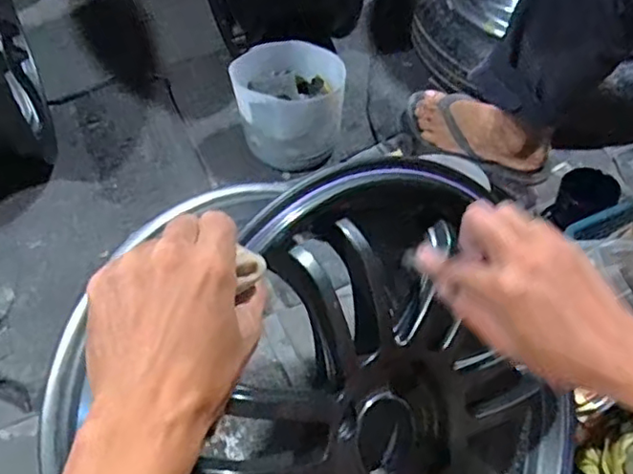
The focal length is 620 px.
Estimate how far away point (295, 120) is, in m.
0.929
